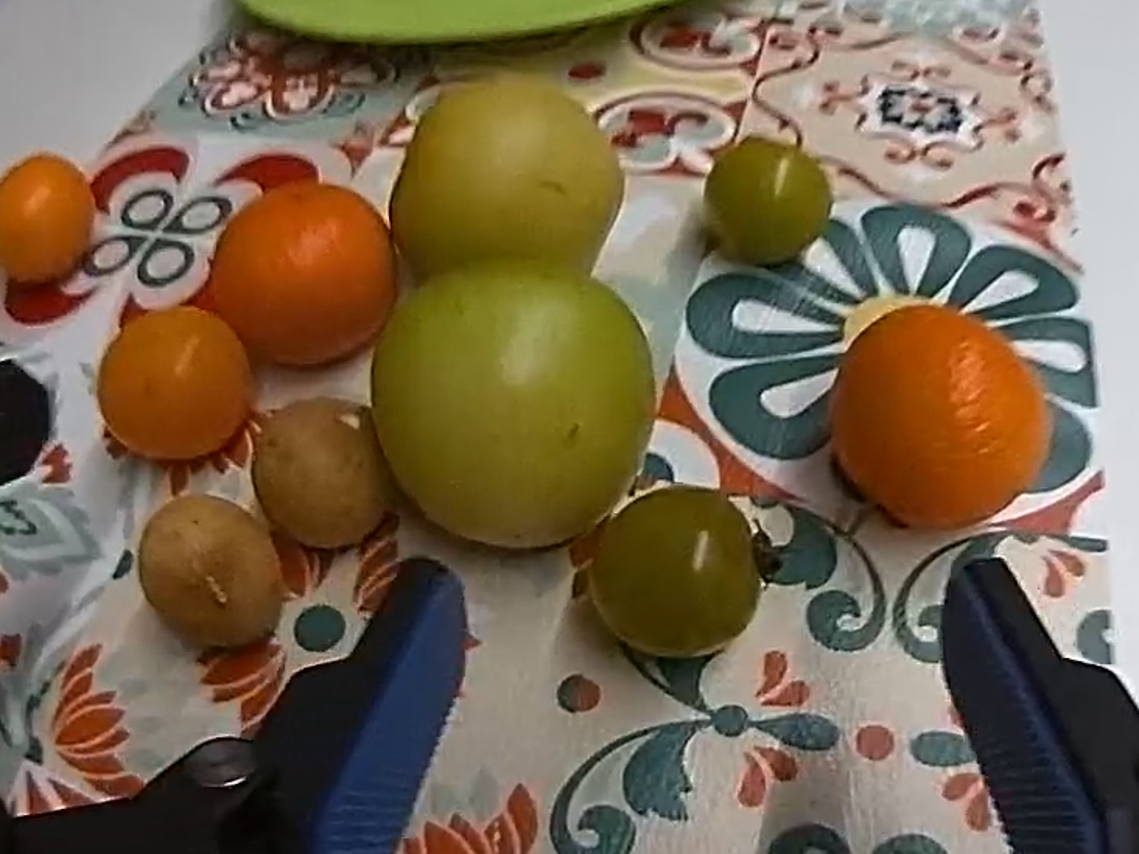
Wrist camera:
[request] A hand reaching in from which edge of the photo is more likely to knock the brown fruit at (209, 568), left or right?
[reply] Left.
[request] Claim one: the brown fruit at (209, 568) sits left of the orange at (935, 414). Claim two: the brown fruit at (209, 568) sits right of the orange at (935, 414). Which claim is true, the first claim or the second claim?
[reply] The first claim.
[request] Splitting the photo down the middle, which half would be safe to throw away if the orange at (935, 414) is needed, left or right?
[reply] Left.
